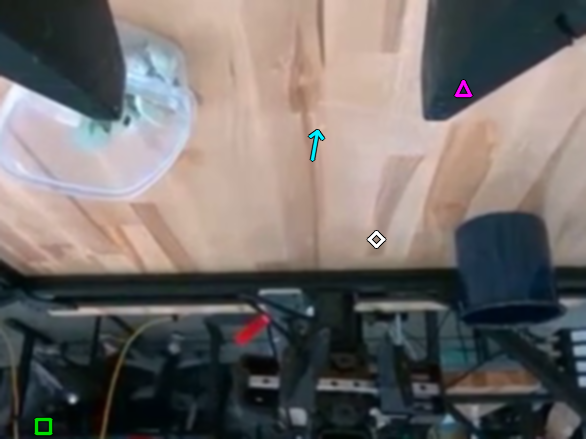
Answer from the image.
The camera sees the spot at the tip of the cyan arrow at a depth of 458 mm.
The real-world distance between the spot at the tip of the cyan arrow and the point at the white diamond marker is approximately 224 mm.
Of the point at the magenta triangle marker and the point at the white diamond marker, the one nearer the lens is the point at the magenta triangle marker.
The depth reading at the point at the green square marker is 3798 mm.
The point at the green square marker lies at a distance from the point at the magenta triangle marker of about 4171 mm.
